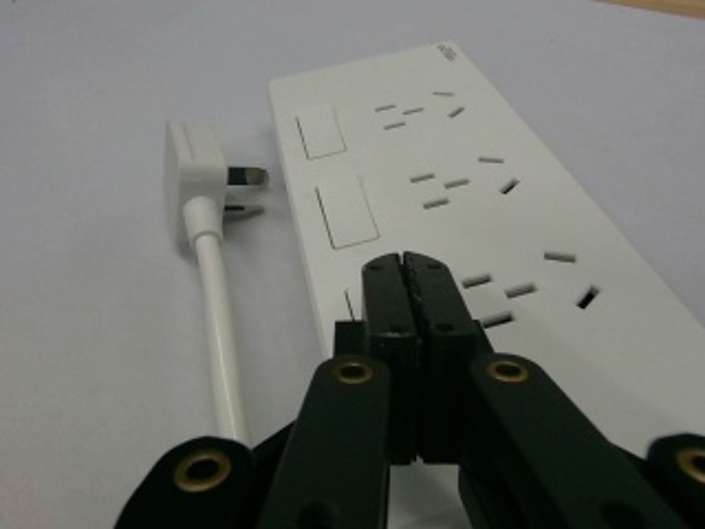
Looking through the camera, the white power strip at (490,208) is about 13.8 cm away.
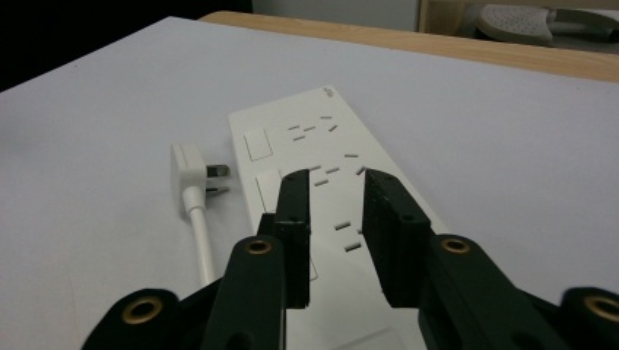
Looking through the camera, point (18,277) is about 18.8 cm away.
